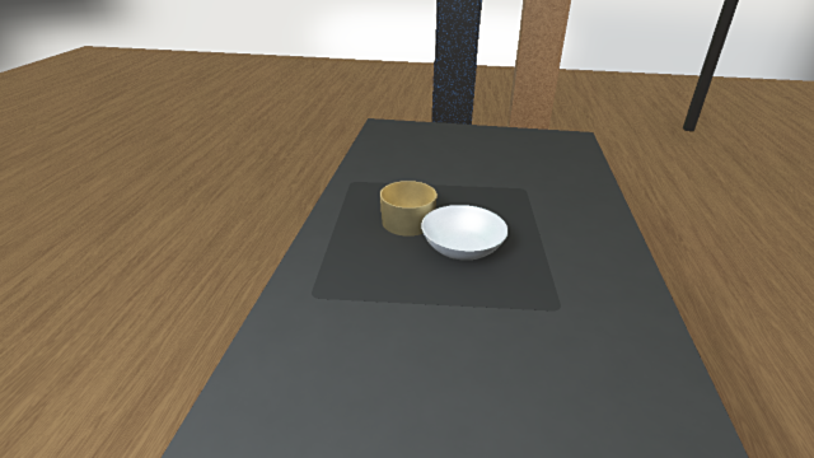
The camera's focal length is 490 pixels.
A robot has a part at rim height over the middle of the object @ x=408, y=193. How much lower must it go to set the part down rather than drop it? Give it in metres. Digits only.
0.06
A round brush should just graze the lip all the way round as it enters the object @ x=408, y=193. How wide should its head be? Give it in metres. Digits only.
0.12
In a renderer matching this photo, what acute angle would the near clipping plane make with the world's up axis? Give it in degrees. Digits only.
32
